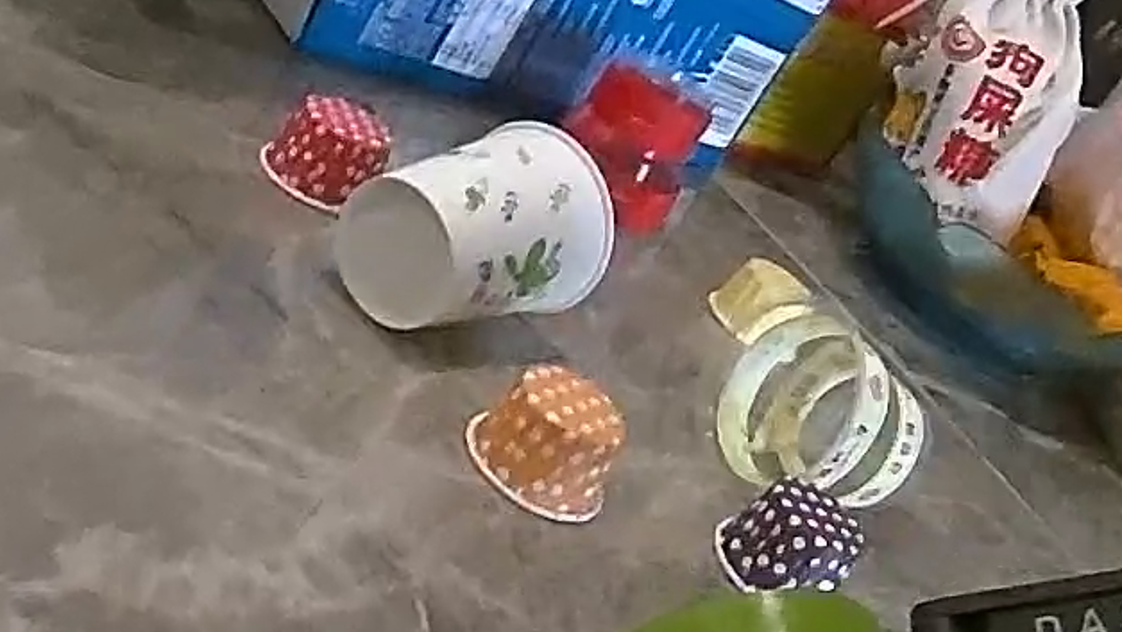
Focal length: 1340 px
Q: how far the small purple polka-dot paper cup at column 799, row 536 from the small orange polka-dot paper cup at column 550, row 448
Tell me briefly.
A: Approximately 8.9 cm.
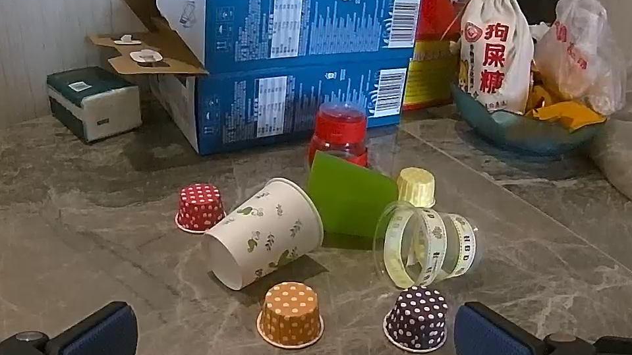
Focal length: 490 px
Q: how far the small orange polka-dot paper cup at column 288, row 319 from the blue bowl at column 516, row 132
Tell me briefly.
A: Approximately 41.7 cm.
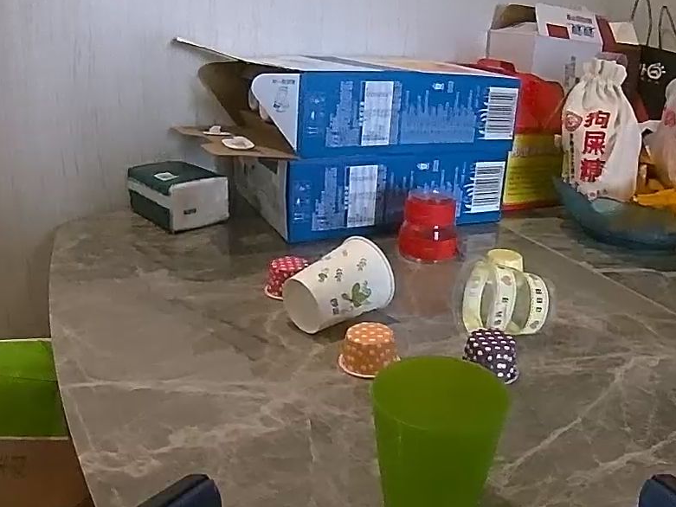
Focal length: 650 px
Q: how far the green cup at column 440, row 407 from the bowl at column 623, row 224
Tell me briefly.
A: Approximately 50.1 cm.
